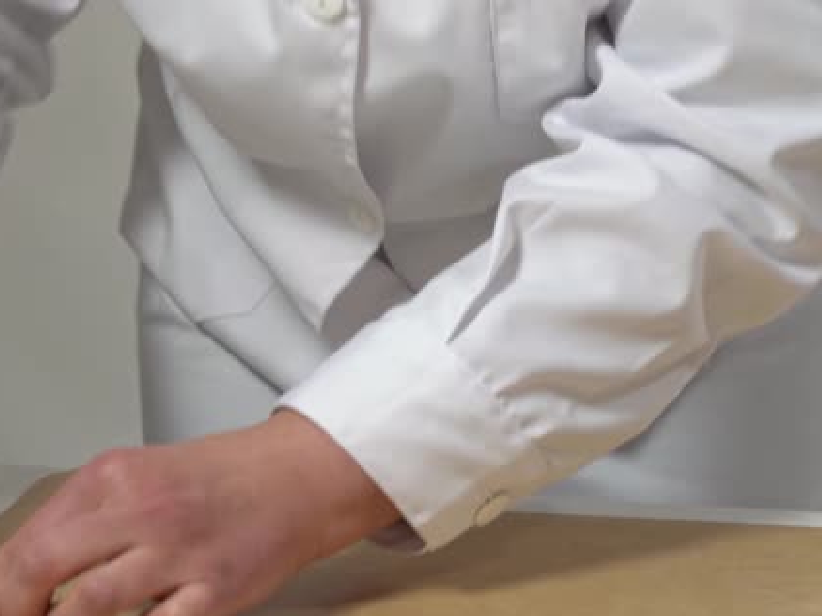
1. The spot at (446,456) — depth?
Its depth is about 103.4 cm.
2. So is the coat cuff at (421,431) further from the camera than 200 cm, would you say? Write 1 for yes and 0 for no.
0
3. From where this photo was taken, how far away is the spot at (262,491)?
The depth is 101.7 cm.
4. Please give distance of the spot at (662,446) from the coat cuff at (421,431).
Roughly 24.8 cm in a straight line.
